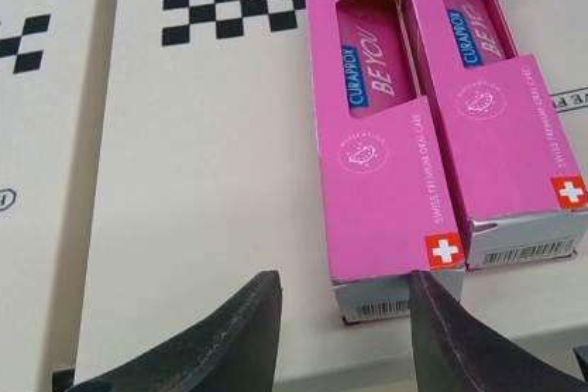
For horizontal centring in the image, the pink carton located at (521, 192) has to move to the left.
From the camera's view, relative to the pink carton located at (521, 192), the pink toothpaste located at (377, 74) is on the left.
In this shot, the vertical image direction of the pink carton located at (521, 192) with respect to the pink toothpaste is down.
